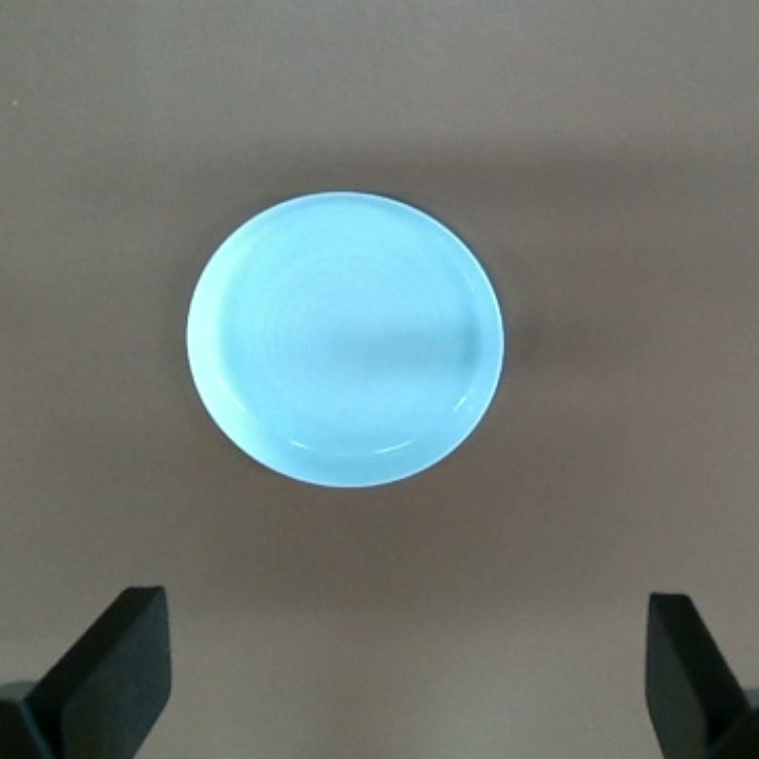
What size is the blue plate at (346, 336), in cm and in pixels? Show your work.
Actual span ≈ 18.6 cm
Edge pixels: (186, 340), (504, 340)
Span in the image = 504 − 186 = 318 px
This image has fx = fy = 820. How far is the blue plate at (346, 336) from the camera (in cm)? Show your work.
Depth = focal length × actual span / span in the image = 820 × 18.6 / 318 = 48.0 cm
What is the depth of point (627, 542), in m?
0.558
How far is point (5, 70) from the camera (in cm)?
43.7
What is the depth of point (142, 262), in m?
0.474
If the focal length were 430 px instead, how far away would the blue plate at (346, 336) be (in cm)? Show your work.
Depth = focal length × actual span / span in the image = 430 × 18.6 / 318 = 25.2 cm
